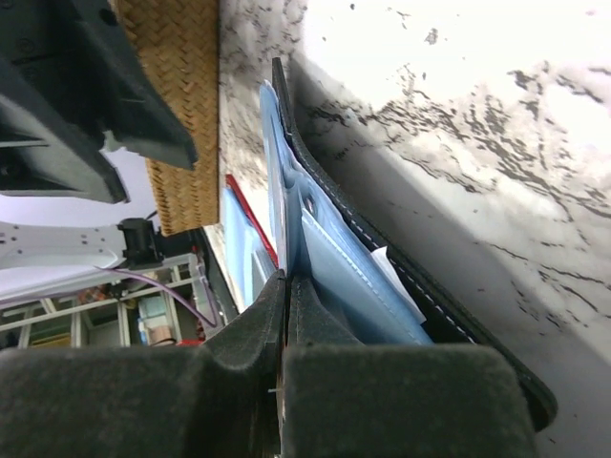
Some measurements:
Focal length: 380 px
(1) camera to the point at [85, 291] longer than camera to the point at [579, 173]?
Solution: Yes.
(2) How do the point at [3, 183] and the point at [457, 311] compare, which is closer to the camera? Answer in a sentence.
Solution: When the point at [3, 183] and the point at [457, 311] are compared by distance to the camera, the closer is the point at [457, 311].
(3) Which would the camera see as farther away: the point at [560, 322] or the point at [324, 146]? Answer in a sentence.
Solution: For the point at [560, 322] versus the point at [324, 146], the deeper object is the point at [324, 146].
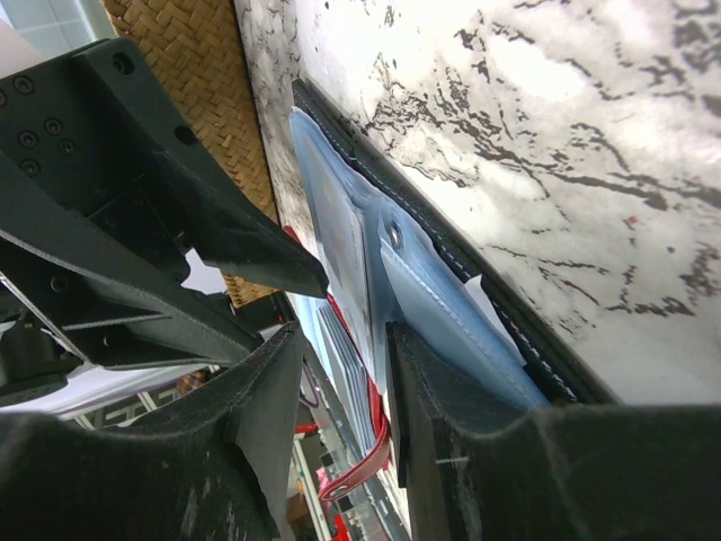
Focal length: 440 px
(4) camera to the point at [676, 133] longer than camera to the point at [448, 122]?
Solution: No.
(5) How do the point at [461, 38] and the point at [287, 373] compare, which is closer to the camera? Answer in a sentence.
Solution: When the point at [461, 38] and the point at [287, 373] are compared by distance to the camera, the closer is the point at [461, 38].
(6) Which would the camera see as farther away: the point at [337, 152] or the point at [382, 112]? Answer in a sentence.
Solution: For the point at [337, 152] versus the point at [382, 112], the deeper object is the point at [337, 152].
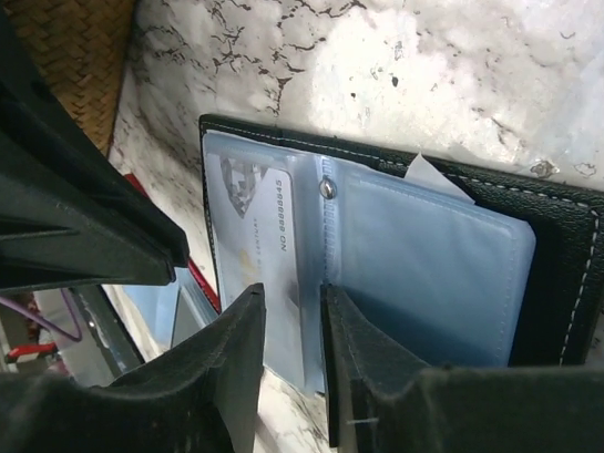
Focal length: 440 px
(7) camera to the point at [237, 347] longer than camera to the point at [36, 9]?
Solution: No.
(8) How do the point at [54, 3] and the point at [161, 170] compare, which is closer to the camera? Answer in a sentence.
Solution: When the point at [54, 3] and the point at [161, 170] are compared by distance to the camera, the closer is the point at [54, 3].
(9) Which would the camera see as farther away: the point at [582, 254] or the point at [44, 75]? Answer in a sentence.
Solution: For the point at [582, 254] versus the point at [44, 75], the deeper object is the point at [44, 75].
